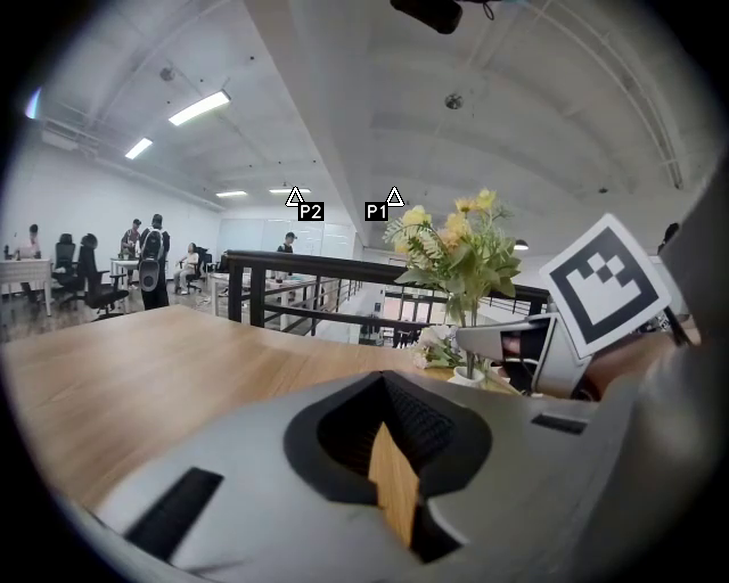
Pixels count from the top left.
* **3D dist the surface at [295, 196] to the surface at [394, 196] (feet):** 9.3
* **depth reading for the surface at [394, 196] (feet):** 15.2
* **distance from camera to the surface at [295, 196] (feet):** 14.1
